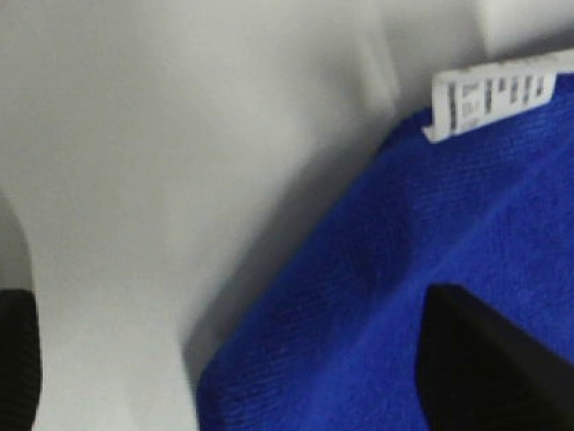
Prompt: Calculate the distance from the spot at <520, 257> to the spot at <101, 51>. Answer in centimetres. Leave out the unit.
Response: 11.8

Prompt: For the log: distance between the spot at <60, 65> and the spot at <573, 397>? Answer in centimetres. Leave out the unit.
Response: 9.3

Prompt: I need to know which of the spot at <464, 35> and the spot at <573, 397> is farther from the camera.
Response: spot at <464, 35>

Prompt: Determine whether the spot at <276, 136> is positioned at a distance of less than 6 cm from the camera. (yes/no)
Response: No.

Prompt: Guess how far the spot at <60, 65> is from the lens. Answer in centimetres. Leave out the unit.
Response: 11.7

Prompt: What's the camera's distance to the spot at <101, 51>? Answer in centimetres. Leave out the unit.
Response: 12.0

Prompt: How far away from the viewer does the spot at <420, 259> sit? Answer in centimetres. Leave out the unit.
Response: 14.6

